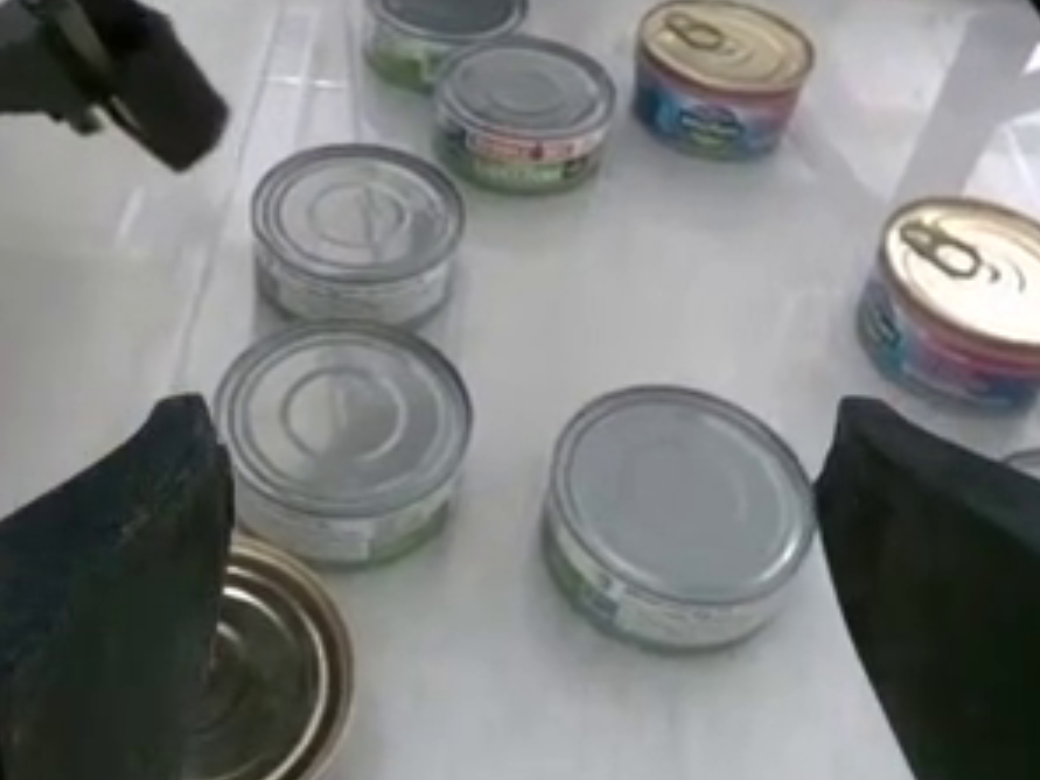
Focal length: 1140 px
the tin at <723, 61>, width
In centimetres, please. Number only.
7.9

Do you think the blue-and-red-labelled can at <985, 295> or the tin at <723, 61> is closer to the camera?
blue-and-red-labelled can

